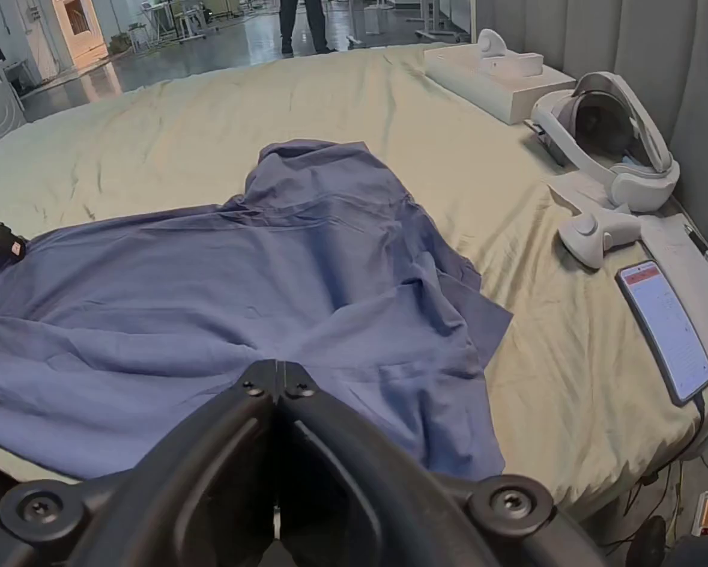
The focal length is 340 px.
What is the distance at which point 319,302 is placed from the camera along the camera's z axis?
12.21 inches

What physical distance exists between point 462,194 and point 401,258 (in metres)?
0.14

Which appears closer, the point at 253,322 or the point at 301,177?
the point at 253,322

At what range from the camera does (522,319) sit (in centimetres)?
29.4

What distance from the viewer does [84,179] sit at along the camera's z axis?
0.47 m

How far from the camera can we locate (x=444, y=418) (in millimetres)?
213

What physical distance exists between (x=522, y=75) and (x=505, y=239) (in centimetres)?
43.0

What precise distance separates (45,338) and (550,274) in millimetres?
527

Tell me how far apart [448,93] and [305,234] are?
0.48 meters

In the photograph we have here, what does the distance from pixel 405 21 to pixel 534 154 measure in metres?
4.46

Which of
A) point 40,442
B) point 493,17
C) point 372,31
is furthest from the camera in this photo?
point 372,31

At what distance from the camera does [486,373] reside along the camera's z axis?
0.868ft

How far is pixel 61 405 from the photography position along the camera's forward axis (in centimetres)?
21.8

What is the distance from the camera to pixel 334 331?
268 mm

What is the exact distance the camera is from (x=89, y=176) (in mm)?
476

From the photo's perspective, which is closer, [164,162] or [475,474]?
[475,474]

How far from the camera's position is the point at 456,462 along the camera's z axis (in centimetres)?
19.7

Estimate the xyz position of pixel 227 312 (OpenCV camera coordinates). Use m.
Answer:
(-0.115, 0.029, 0.302)

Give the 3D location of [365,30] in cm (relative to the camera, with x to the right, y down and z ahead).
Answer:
(26.0, -263.0, 298.3)

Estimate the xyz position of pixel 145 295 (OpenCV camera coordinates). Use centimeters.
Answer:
(-21.2, 1.9, 30.9)

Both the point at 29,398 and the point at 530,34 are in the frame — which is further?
the point at 530,34

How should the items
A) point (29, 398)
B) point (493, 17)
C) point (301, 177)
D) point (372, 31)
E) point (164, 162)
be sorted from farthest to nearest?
point (372, 31), point (493, 17), point (164, 162), point (301, 177), point (29, 398)

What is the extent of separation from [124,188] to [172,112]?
13.20 inches
